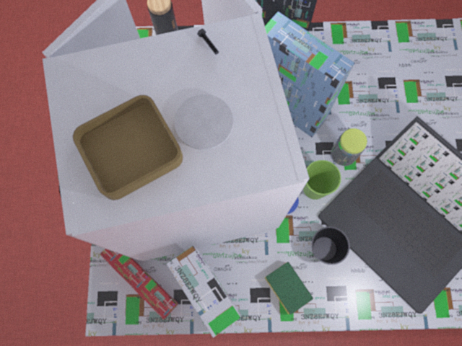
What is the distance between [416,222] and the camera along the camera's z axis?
42.55 inches

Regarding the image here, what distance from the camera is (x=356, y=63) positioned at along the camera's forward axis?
1212 mm

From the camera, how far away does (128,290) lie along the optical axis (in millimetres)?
1058

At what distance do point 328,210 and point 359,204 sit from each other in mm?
81

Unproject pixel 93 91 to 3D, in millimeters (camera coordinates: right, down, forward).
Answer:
(-210, -125, 673)

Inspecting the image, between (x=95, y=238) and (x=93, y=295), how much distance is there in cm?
45.1

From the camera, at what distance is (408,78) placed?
1198 millimetres

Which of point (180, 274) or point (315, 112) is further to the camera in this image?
point (315, 112)

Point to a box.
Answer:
[141,282]

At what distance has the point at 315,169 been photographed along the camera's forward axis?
3.508ft

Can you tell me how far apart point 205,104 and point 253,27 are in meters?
0.153

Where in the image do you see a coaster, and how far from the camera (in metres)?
(203, 122), 0.653 metres

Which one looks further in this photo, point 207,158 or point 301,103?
point 301,103

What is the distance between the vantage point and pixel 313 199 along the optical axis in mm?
1104

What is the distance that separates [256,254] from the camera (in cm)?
107.7

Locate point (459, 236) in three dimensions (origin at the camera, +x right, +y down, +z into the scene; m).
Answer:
(0.555, 0.153, 1.072)

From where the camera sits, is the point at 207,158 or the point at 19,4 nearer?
the point at 207,158

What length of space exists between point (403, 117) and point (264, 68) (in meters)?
0.634

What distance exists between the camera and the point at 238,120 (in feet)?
2.159
